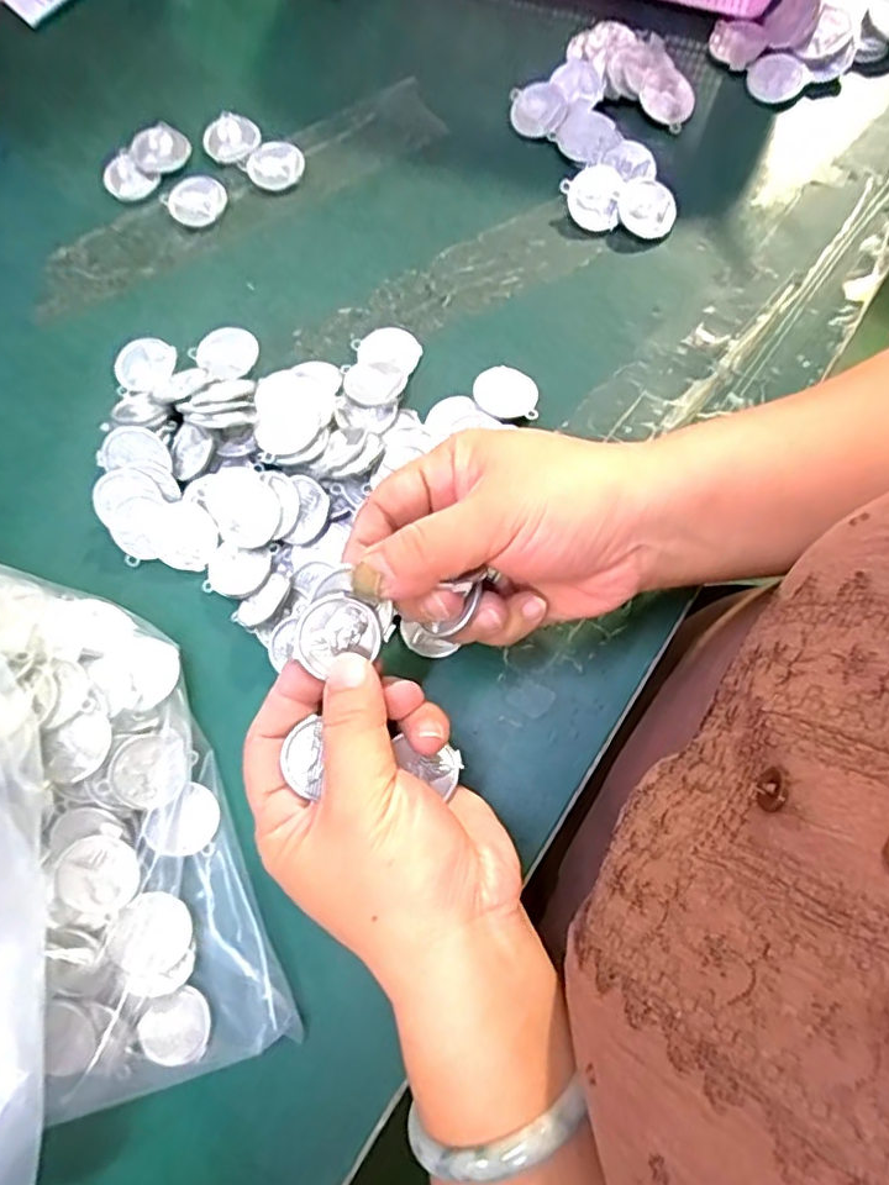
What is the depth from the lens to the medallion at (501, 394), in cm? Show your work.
Edge pixels: (471, 393), (538, 393)
Actual span parallel to the image plane ≈ 3.2 cm
Span in pixels = 538 - 471 = 67 px
Focal length ≈ 690 px
Distance from the camera = focal length × actual span / span in pixels = 690 × 3.2 / 67 = 33.0 cm
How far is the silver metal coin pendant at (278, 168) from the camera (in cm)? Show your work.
Edge pixels: (244, 167), (305, 167)
Actual span parallel to the image plane ≈ 3.2 cm
Span in pixels = 305 - 244 = 61 px
Distance from the camera = focal length × actual span / span in pixels = 690 × 3.2 / 61 = 36.2 cm
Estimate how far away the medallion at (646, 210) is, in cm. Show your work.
Edge pixels: (646, 179), (646, 242)
Actual span parallel to the image plane ≈ 3.2 cm
Span in pixels = 242 - 179 = 63 px
Distance from the camera = focal length × actual span / span in pixels = 690 × 3.2 / 63 = 35.0 cm
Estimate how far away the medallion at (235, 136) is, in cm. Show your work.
Edge pixels: (248, 118), (212, 160)
Actual span parallel to the image plane ≈ 3.0 cm
Span in pixels = √((248 - 212)² + (160 - 118)²) = 55 px
Distance from the camera = focal length × actual span / span in pixels = 690 × 3.0 / 55 = 37.6 cm
